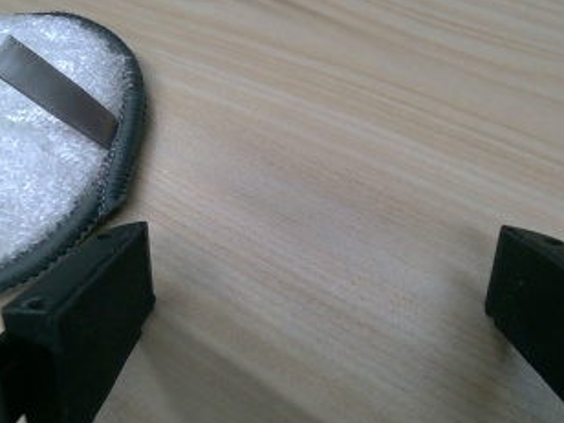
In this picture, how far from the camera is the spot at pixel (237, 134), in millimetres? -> It's 126 mm away.
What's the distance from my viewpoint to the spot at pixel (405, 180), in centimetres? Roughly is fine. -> Estimated at 12 cm.
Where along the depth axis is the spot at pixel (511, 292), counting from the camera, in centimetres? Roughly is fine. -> The camera is 8 cm from the spot at pixel (511, 292).
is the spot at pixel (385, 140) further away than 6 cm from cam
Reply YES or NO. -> YES
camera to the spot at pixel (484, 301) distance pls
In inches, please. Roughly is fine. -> Estimated at 4 in.
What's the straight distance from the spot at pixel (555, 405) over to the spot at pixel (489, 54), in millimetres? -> Around 116 mm.
